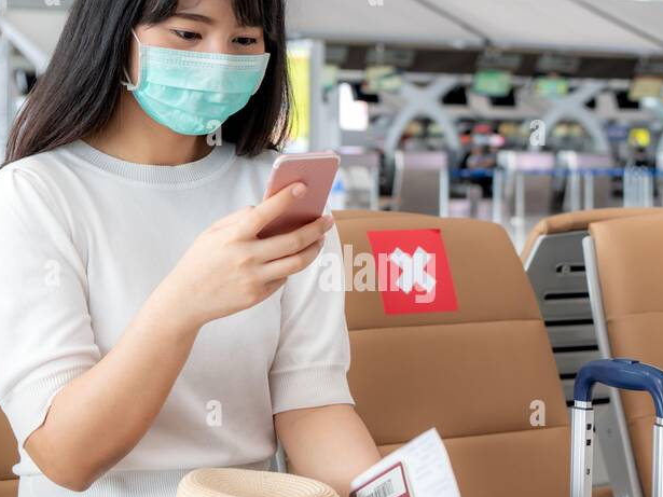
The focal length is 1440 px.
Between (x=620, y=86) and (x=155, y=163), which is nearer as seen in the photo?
(x=155, y=163)

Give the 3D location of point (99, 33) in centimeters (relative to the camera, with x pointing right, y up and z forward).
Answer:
(-25, 23, 157)

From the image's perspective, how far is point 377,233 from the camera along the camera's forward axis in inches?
87.0

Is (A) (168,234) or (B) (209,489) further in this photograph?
(A) (168,234)

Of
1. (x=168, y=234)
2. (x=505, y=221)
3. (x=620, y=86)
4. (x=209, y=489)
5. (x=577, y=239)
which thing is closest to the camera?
(x=209, y=489)

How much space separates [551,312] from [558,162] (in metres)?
17.1

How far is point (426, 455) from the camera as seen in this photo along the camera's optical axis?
1.29 metres

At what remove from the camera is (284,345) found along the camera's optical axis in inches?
65.0

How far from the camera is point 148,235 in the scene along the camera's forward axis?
5.18 ft

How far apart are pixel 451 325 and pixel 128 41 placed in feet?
2.73

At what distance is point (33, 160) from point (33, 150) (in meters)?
0.04

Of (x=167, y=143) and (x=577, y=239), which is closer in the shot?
(x=167, y=143)

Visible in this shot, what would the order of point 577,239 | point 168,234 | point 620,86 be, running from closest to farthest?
point 168,234
point 577,239
point 620,86

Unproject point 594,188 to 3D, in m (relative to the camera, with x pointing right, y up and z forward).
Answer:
(3.91, 0.90, 21.45)

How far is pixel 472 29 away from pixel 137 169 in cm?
1101

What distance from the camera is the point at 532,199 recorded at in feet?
65.4

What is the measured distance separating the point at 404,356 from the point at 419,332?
50 mm

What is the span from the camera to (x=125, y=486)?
1.51 m

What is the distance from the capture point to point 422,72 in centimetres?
1256

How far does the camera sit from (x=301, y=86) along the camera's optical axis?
9.55 meters

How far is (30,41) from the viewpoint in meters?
10.1

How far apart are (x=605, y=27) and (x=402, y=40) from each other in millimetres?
2449

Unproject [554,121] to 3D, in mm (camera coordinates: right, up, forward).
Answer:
(3295, 1876, 21364)
